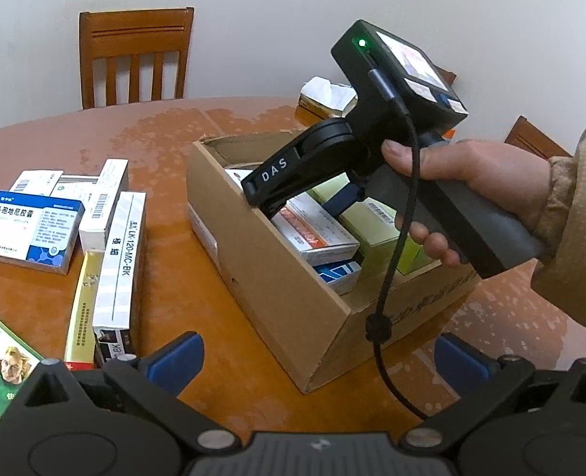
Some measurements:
Determine whether the loose boxes at (x=86, y=235) is positioned farther from the camera than the chair at (x=137, y=58). (Y/N) N
Give the depth of the carton at (x=277, y=292) relative to the camera. Give it in cm. 24.3
How much further away from here is pixel (x=230, y=339) than pixel (x=370, y=89) (cm)? 9.0
distance from pixel (x=462, y=17) to the carton at (x=277, y=292) (cm)? 145.8
between pixel (x=444, y=284) and pixel (x=462, y=17) which is further from camera pixel (x=462, y=17)
